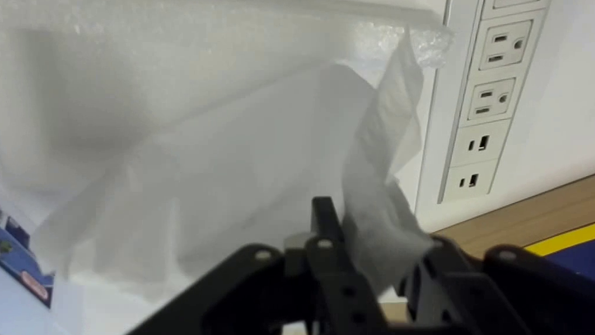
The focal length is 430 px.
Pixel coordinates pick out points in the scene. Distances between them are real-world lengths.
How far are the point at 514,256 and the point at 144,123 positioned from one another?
184 millimetres

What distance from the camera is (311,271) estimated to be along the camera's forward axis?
4.51 inches

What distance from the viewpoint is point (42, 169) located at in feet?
0.773

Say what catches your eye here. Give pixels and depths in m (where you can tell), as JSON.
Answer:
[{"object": "foam", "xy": [162, 44], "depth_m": 0.197}, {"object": "napkin", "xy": [238, 166]}]

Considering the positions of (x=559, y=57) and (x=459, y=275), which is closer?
(x=459, y=275)

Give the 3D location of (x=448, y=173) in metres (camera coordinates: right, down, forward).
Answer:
(0.110, 0.004, 0.322)

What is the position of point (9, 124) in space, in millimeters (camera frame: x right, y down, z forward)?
(-148, -22, 214)

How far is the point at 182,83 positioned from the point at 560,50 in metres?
0.225

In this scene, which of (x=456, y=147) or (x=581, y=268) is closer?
(x=456, y=147)

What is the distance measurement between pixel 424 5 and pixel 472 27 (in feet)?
0.111

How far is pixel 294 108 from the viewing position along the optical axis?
0.222m

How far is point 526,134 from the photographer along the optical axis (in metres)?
0.312

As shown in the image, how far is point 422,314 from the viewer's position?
123mm

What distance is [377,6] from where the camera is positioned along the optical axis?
0.745 ft

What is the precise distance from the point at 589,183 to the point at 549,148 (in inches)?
2.47

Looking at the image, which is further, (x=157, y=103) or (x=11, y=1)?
(x=157, y=103)

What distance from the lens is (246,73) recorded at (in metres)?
0.222

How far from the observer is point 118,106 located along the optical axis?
0.218 metres
